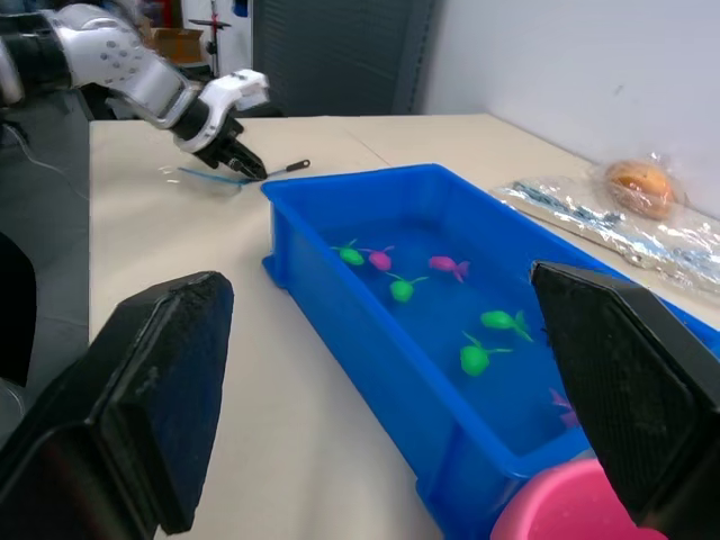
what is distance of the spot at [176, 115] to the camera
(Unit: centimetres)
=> 42.6 cm.
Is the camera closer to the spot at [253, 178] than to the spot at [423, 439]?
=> No.
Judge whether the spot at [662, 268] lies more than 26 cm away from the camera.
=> Yes.
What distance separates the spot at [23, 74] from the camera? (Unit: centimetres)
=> 34.9 cm.
